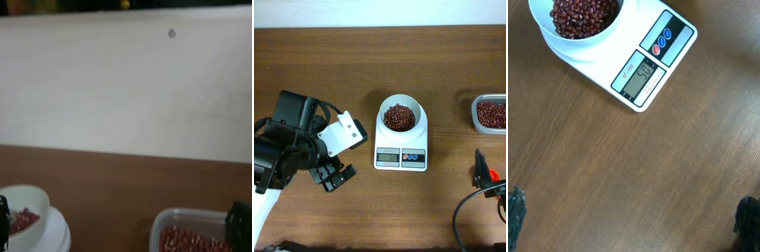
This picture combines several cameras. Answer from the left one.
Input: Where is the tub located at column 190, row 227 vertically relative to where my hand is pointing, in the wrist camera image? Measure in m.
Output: Relative to where the jaws point in the wrist view, the tub located at column 190, row 227 is 0.206 meters down.
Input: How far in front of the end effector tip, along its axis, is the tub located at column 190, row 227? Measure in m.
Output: Along the gripper's pointing direction, the tub located at column 190, row 227 lies ahead of the fingertips by 0.171 meters.
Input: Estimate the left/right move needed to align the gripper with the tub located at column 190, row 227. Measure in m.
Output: Centering the tool tip on the tub located at column 190, row 227 calls for a sideways translation of 0.101 meters right.
